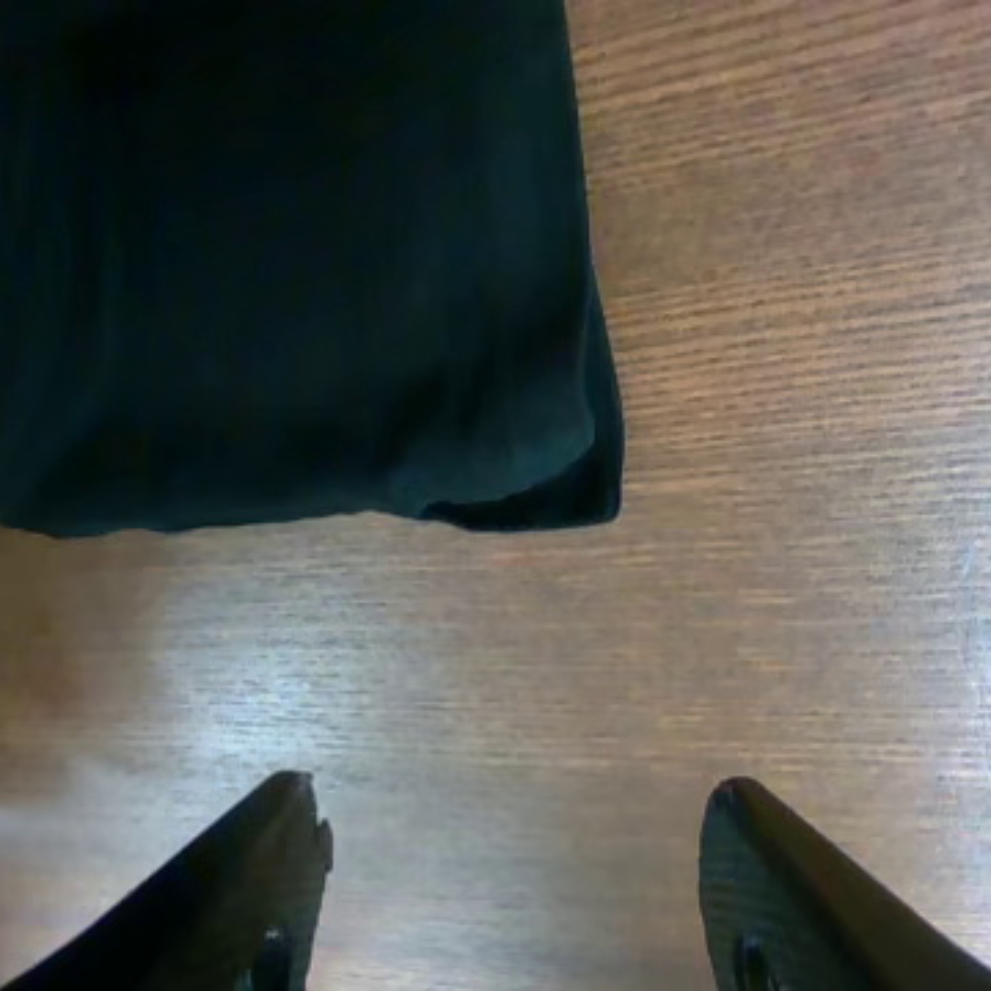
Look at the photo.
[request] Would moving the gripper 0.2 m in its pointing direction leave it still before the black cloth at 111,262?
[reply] no
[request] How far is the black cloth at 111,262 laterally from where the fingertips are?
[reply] Best guess: 0.090 m left.
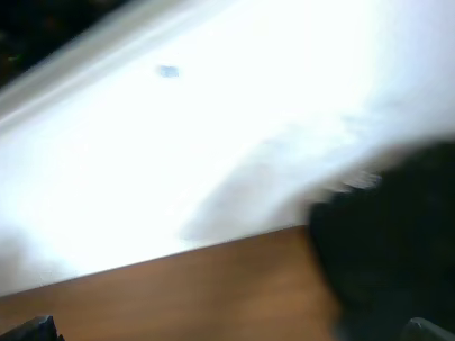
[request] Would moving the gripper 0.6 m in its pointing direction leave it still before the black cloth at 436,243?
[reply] no
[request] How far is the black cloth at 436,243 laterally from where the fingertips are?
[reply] Best guess: 0.197 m right.
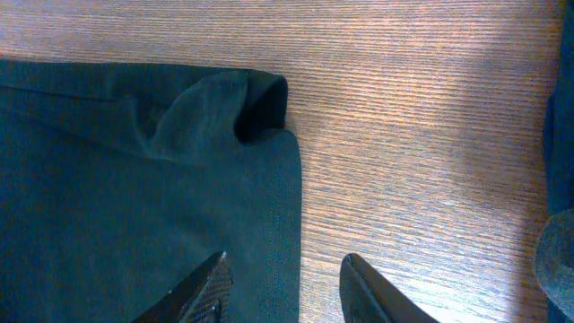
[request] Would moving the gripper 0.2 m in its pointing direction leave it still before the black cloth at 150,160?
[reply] no
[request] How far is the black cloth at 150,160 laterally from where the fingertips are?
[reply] Best guess: 0.098 m left.
